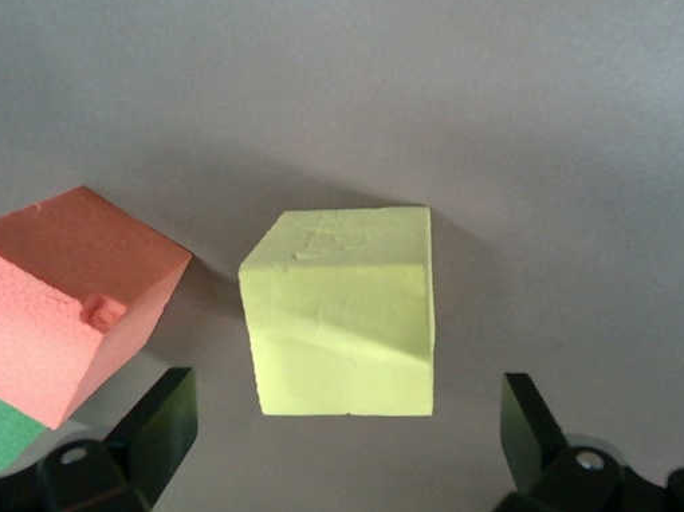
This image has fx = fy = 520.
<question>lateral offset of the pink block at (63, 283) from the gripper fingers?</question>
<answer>0.102m left.</answer>
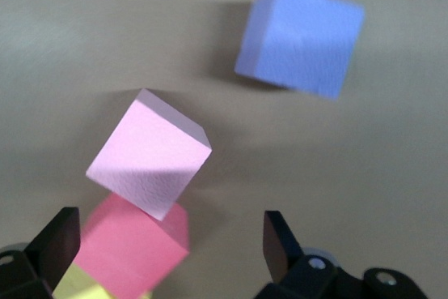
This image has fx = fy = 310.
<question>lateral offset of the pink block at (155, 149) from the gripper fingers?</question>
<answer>0.013m left.</answer>
